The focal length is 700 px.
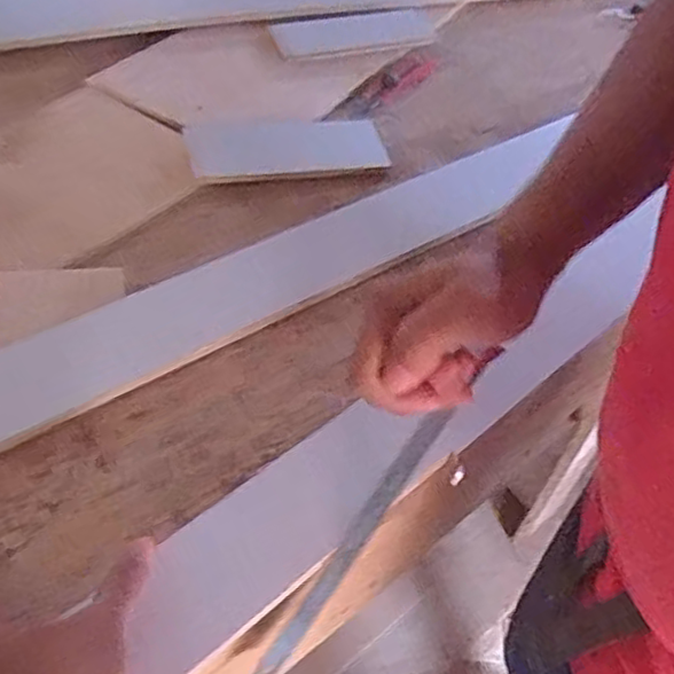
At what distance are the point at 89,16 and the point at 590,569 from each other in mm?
1110

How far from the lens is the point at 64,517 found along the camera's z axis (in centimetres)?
48.4

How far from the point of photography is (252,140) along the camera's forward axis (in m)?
0.763

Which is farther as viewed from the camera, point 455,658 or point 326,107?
point 455,658

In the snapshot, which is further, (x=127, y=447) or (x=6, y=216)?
(x=6, y=216)

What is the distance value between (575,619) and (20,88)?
81.9cm

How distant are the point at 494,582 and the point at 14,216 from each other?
39.43 inches

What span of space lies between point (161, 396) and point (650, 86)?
40.1cm

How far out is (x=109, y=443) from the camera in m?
0.524

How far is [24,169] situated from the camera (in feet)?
2.314

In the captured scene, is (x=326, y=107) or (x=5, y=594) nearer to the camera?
(x=5, y=594)

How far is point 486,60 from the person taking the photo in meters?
0.927

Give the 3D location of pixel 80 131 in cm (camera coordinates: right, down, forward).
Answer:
(-27.5, -22.1, 74.6)

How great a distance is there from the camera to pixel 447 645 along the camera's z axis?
1.180 meters

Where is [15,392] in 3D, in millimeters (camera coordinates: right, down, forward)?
(-267, 46, 576)

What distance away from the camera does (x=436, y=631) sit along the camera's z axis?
119.4 centimetres

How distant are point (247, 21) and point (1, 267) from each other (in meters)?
0.504

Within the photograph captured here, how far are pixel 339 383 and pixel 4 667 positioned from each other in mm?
299

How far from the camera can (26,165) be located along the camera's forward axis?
70.6 centimetres

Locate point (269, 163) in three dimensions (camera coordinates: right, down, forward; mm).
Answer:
(-71, -185, 740)

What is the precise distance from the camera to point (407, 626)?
1192 millimetres

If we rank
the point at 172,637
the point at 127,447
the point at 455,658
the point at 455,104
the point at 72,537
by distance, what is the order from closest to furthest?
the point at 172,637 < the point at 72,537 < the point at 127,447 < the point at 455,104 < the point at 455,658

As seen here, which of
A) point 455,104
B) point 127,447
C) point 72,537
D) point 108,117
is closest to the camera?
point 72,537
